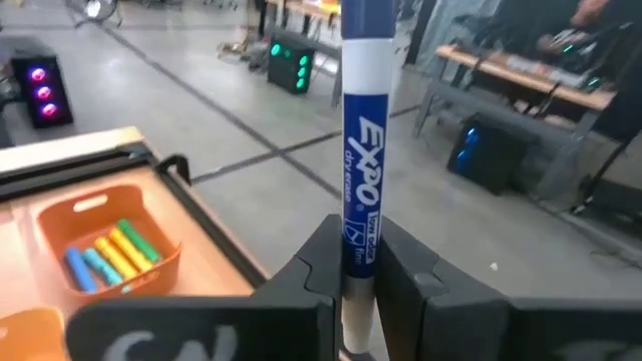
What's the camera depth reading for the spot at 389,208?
Approx. 2.16 m.
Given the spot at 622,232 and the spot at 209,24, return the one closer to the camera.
The spot at 622,232.
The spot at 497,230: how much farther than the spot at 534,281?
Approx. 0.35 m.
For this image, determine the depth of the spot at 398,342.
Approx. 0.07 m.
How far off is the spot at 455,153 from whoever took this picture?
Approx. 2.75 m.
